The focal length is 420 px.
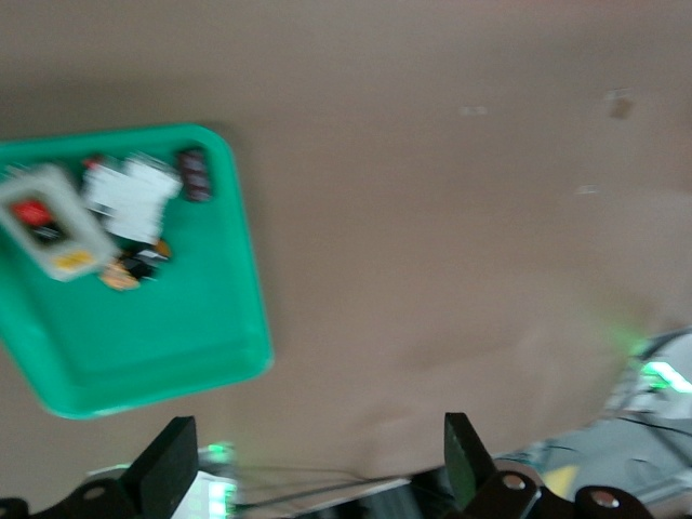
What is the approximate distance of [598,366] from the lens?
2.852 feet

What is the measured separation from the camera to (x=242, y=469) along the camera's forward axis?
0.701m

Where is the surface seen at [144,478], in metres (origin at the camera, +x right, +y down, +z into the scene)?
(-0.056, 0.059, 0.114)

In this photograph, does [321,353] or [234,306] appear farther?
[321,353]

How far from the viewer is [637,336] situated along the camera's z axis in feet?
2.813

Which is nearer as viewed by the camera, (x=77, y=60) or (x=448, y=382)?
(x=77, y=60)

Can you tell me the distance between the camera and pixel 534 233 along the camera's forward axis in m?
0.619

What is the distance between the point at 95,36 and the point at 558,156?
0.539 m

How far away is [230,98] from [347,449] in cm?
61.8

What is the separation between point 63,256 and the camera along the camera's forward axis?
385 mm

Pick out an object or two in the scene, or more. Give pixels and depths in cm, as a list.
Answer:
- green tray [142, 347]: 51.8 cm

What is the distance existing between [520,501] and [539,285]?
0.646 metres

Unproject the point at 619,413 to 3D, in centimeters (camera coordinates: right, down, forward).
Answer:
(66.0, 36.6, 101.6)

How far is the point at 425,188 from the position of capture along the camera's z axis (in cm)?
52.4

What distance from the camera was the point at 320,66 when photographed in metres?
0.416

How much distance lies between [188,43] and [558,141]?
0.455 metres

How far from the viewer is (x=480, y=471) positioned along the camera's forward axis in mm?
113
